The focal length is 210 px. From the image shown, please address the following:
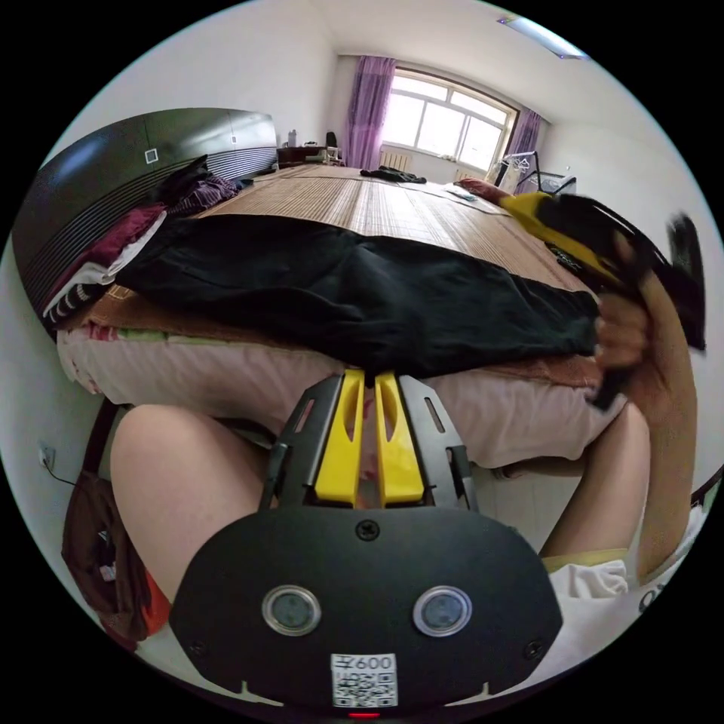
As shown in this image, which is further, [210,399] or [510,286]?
[510,286]

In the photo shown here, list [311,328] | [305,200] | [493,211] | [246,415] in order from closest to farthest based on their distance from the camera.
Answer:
[311,328], [246,415], [305,200], [493,211]

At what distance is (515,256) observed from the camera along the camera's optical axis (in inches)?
30.62

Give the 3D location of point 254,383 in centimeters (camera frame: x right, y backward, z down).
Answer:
(-18.8, -33.8, 2.3)

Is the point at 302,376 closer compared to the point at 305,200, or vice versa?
the point at 302,376

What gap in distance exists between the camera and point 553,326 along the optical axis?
46.2 centimetres

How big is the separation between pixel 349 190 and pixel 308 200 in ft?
1.262

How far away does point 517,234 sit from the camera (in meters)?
1.062

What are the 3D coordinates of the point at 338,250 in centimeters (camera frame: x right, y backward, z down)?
(-6.4, -48.2, -29.6)

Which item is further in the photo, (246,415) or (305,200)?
(305,200)

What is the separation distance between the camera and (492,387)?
14.15 inches

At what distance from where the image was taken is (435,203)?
112.1 centimetres

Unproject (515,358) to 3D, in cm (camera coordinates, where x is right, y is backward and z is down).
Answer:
(31.2, -37.5, -2.3)

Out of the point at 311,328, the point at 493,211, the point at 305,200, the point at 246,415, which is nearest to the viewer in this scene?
the point at 311,328

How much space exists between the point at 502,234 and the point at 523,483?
1.568m

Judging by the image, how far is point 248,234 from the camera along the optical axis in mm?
457

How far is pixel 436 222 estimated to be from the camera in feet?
2.734

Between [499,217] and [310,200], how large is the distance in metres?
1.508

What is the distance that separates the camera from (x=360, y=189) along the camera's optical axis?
3.541 feet

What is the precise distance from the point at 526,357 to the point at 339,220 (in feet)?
2.518

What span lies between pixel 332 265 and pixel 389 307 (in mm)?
180

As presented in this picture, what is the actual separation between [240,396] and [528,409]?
58.3 cm

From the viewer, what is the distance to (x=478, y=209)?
1.319 metres
